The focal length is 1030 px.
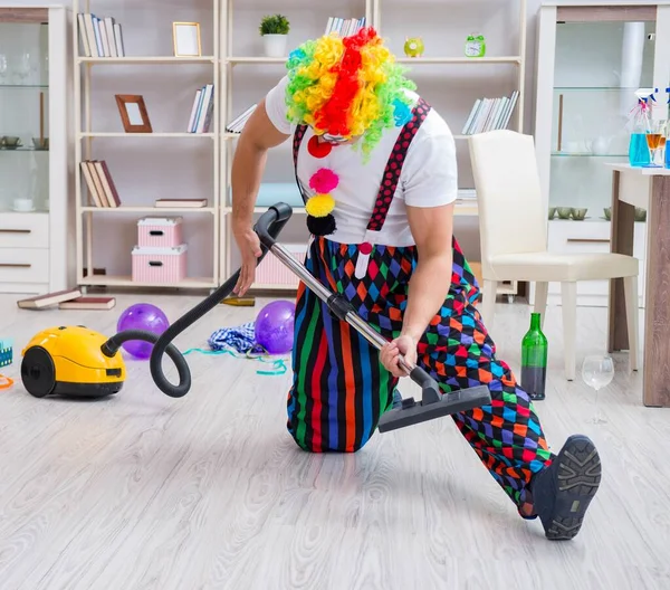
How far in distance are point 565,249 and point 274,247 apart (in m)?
3.09

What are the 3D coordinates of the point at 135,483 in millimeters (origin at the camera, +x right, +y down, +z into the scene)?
(-445, 420, 2287)

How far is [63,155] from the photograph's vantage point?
5176mm

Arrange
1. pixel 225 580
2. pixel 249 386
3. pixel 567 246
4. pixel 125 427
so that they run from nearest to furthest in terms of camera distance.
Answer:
1. pixel 225 580
2. pixel 125 427
3. pixel 249 386
4. pixel 567 246

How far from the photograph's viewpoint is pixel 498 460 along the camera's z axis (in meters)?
2.08

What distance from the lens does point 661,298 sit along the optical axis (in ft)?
9.84

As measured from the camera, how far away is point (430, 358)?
2201 millimetres

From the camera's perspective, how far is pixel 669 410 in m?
3.01

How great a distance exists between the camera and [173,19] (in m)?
5.33

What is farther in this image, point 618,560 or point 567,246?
point 567,246

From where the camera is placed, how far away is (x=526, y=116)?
527 centimetres

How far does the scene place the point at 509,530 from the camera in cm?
203

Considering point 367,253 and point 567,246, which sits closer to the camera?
point 367,253

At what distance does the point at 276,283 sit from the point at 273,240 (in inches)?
114

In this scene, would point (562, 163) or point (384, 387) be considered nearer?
point (384, 387)

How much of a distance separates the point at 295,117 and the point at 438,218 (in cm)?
35

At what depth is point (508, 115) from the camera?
501 cm

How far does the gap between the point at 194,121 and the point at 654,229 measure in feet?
9.14

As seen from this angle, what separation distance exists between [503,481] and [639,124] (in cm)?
185

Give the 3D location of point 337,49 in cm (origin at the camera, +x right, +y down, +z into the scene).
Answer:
(1, -46, 193)

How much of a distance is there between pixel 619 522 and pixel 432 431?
72 cm

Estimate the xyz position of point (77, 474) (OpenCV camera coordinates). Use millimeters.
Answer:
(-587, 409, 2338)

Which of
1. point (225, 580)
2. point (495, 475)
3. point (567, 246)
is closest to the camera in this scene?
point (225, 580)
